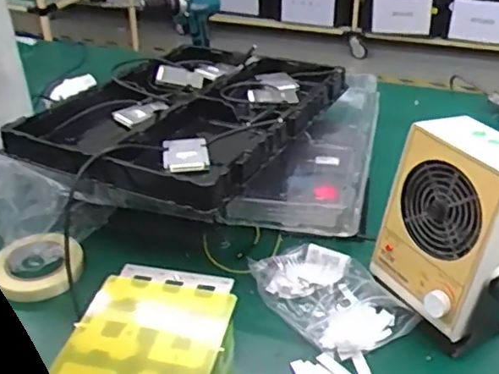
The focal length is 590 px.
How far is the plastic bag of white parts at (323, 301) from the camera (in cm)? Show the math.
Endpoints: (248, 259), (420, 320)
True size ≈ 23.7 cm
Size in pixels = √((420 − 248)² + (320 − 259)²) = 182 px
Depth = focal length × true size ÷ size in pixels = 590 × 23.7 ÷ 182 = 76.8 cm
